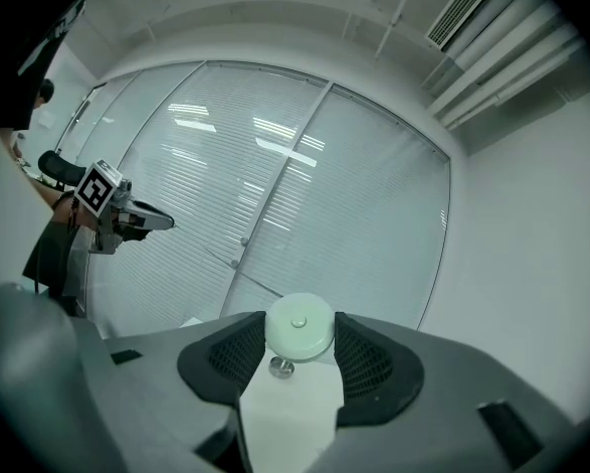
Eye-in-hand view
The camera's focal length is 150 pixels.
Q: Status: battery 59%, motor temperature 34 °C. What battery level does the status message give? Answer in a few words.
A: 59%
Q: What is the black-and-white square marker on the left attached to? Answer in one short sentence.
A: The marker is on a handheld gripper-like device.
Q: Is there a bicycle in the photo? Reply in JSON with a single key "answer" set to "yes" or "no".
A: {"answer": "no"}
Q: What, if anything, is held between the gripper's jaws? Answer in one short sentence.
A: The gripper is holding a pale, round, lid-like object with a small knob in its middle.
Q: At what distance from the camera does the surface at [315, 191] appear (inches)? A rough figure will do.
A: around 28 inches
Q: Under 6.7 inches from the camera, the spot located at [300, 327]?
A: yes
